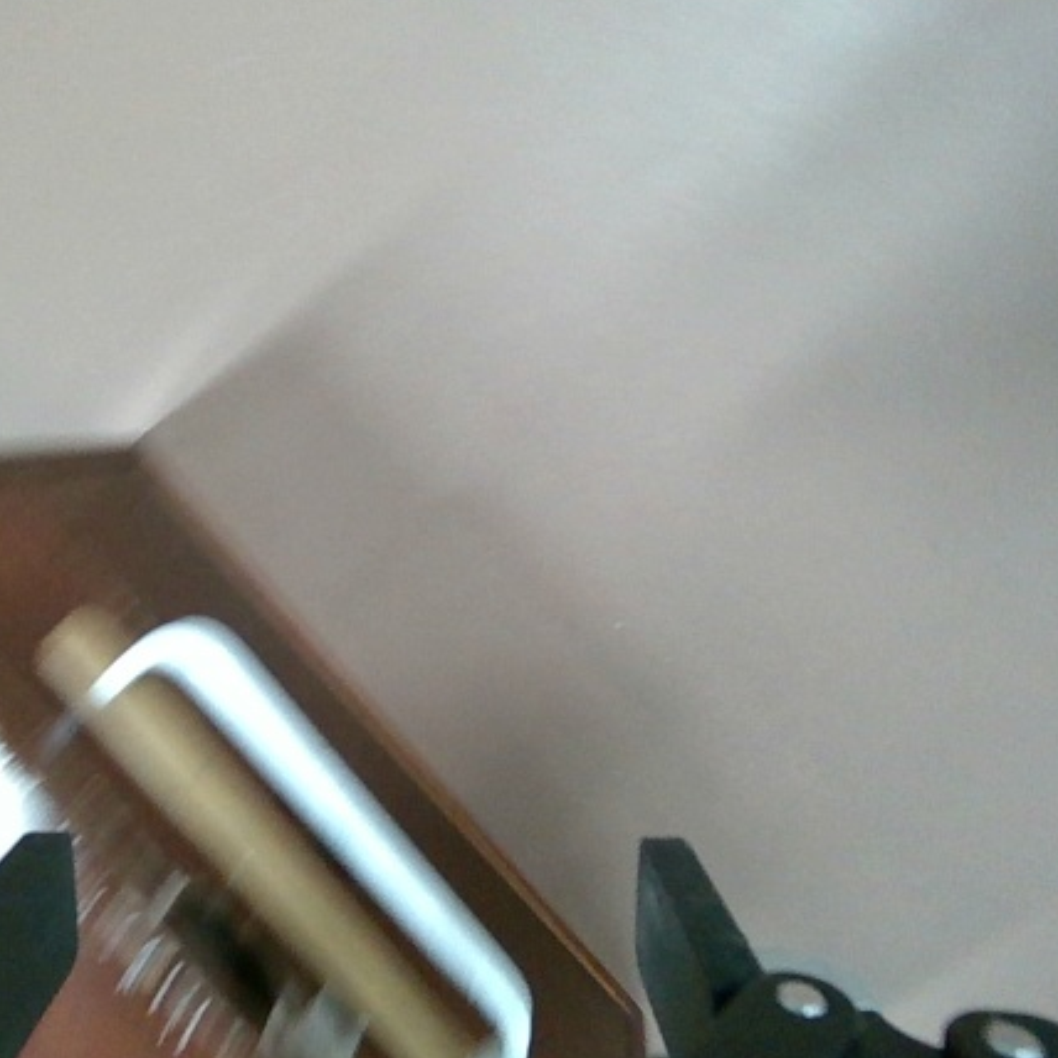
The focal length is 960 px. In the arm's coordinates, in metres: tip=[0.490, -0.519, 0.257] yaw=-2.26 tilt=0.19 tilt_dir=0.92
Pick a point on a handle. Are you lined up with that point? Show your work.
Handle: at (334, 814)
Going straight down, the gripper lands at: (507, 612)
Gap right in the picture ≈ -0.033 m
Gap up in the picture ≈ -0.028 m
Picture right, in the arm's axes = (cos(yaw), sin(yaw)) = (cos(-2.26), sin(-2.26)) = (-0.636, -0.772)
Picture up, in the arm's axes = (-sin(yaw), cos(yaw)) = (0.772, -0.636)
Move = gap right · picture right + gap up · picture up = -0.033 · (-0.636, -0.772) + (-0.028) · (0.772, -0.636) = (-0.001, 0.043) m
Target = tip + move = (0.490, -0.519) + (-0.001, 0.043) = (0.489, -0.476) m
Length of the move = √((-0.001)² + 0.043²) = 0.043 m
Lined up (within 0.02 m)? 0.043 ≥ 0.02, so no
